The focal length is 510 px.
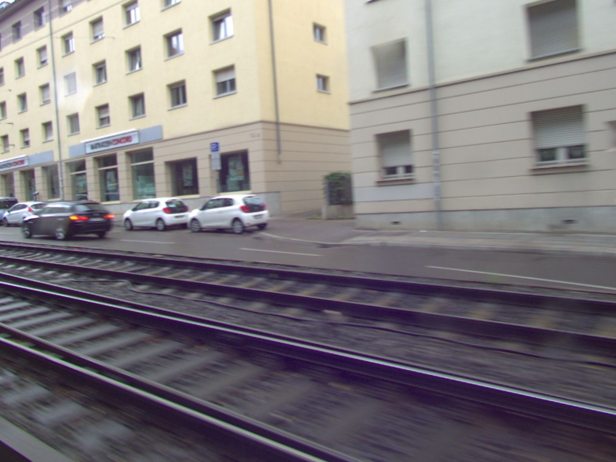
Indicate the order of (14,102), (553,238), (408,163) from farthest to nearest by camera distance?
(14,102)
(408,163)
(553,238)

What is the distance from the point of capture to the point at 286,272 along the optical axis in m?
8.75

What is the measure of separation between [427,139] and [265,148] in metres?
9.88

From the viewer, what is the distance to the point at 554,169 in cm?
1432

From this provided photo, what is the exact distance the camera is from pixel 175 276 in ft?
31.5

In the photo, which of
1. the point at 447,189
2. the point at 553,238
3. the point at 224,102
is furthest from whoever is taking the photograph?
the point at 224,102

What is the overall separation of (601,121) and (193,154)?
752 inches

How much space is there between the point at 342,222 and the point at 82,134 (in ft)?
72.2

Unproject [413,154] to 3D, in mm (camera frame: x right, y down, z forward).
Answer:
(3390, -2401, 16636)

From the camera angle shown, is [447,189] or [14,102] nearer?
[447,189]

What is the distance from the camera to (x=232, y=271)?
30.8 ft

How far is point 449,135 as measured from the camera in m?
15.9

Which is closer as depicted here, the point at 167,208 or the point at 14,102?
the point at 167,208

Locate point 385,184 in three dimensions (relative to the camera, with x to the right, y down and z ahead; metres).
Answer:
(2.58, -1.52, 17.20)

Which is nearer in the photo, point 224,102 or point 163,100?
point 224,102

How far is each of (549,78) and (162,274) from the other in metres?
11.4

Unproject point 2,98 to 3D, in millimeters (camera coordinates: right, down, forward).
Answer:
(-25610, -10752, 39853)

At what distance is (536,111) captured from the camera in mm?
14803

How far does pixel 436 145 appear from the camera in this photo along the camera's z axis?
1606 centimetres

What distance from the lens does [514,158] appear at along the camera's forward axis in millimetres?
14861

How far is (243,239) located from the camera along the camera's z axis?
1784cm

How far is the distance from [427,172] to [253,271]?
352 inches

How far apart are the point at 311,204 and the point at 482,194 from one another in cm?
1281
